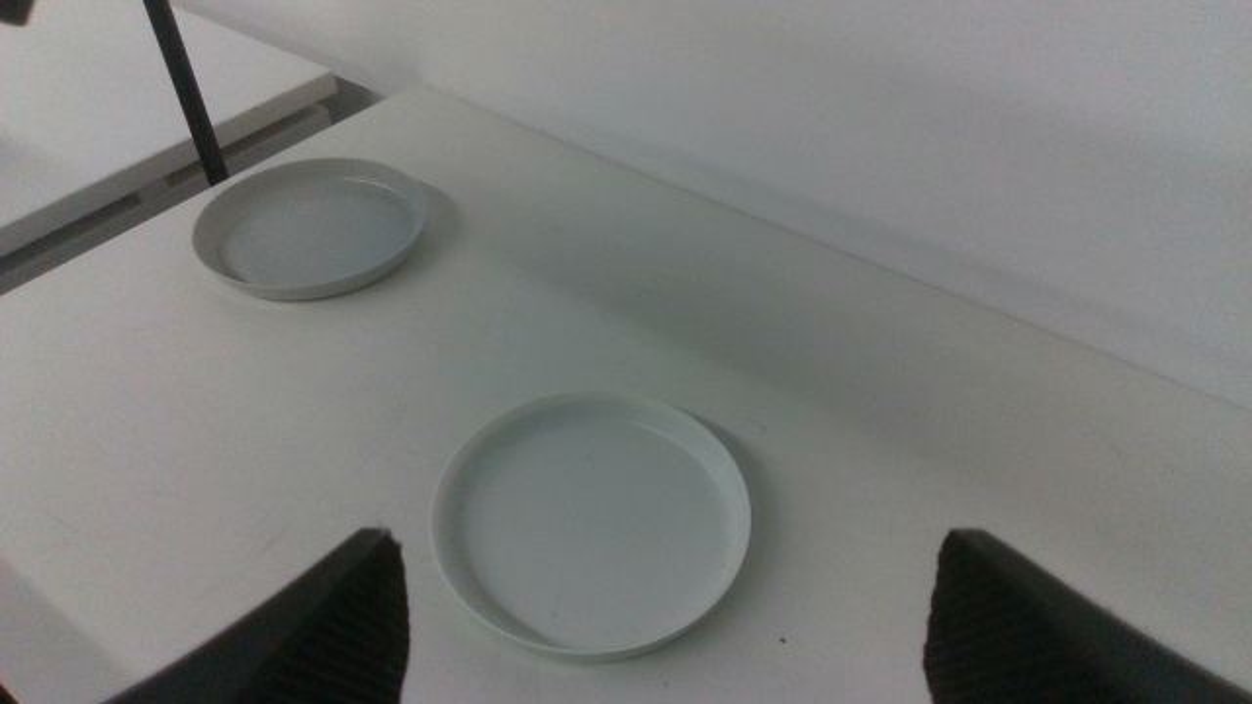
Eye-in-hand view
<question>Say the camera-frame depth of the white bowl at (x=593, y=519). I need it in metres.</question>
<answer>0.526</answer>
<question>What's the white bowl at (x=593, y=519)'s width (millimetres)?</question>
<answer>184</answer>
